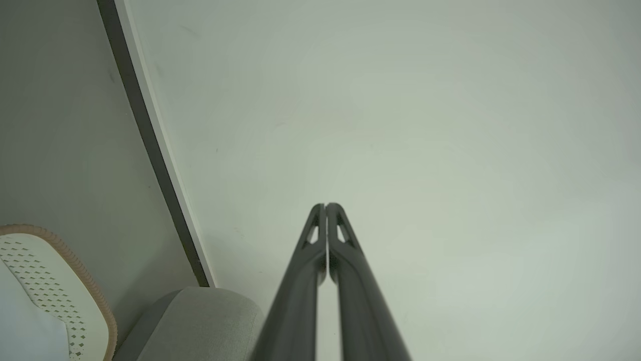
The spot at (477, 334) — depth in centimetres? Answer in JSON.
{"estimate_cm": 106.9}
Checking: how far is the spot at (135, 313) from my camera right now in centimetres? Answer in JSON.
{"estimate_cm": 63.9}
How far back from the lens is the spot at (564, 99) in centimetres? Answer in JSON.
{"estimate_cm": 56.2}
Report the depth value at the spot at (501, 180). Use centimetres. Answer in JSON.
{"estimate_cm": 68.1}
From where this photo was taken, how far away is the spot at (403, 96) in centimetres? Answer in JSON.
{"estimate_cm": 58.3}
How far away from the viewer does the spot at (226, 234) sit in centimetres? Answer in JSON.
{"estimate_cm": 82.6}
